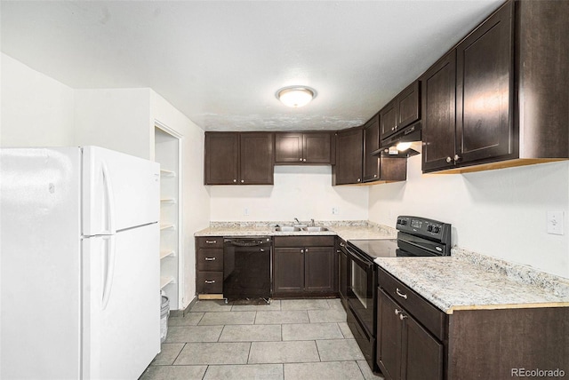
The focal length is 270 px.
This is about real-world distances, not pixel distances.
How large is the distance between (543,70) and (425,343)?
143cm

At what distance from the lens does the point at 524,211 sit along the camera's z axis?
5.13 ft

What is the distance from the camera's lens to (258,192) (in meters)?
4.31

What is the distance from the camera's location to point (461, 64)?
1603 millimetres

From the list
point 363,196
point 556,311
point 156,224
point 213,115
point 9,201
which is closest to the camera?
point 556,311

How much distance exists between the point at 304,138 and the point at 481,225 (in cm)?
262

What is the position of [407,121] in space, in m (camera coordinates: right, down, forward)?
(1.03, -0.58, 2.28)

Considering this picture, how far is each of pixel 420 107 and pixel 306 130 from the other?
2.07 metres

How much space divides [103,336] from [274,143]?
9.98ft

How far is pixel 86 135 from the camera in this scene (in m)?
2.52

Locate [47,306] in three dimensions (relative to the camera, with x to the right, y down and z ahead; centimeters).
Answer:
(-134, 66, 154)

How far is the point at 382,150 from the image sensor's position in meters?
2.67

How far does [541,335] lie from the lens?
1.24 meters

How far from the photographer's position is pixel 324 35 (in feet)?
5.36

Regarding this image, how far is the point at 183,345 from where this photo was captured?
2.60 m

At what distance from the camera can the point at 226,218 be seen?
4293 millimetres

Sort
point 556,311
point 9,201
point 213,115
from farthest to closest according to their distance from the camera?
point 213,115 > point 9,201 > point 556,311

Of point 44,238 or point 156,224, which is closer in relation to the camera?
point 44,238

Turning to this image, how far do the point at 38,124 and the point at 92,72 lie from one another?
595 mm

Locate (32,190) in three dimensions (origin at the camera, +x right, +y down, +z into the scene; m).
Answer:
(-1.42, 0.00, 1.53)

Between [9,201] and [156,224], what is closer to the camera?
[9,201]

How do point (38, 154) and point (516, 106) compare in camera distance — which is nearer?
point (516, 106)

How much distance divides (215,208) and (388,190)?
258cm
